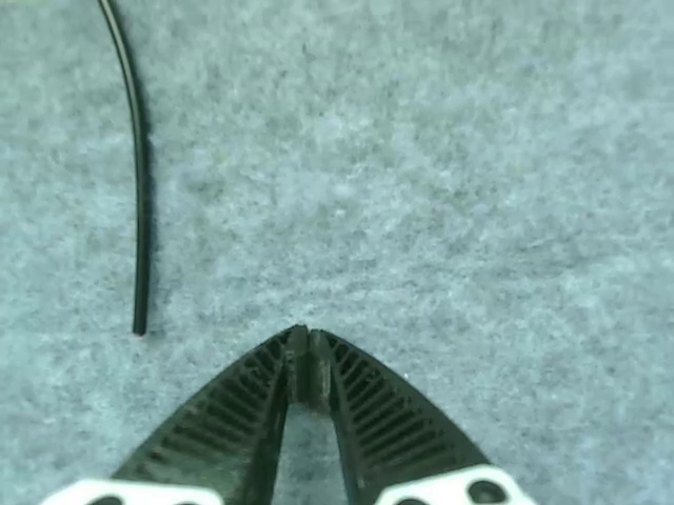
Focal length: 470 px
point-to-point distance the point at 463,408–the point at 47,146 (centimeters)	12.8
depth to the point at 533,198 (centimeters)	11.9
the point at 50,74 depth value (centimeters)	12.6
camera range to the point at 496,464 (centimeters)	12.1
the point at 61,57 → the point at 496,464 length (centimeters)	15.5
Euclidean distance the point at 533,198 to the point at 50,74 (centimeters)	13.0
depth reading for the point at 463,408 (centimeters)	12.1
